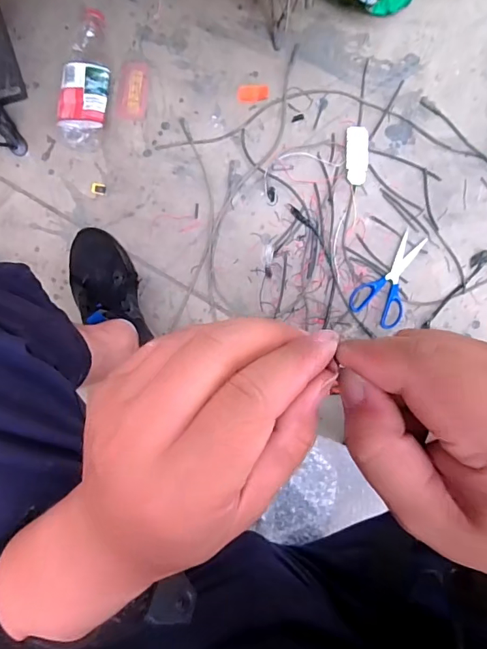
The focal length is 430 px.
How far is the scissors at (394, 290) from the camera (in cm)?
71.3
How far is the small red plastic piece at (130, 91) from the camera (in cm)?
70.6
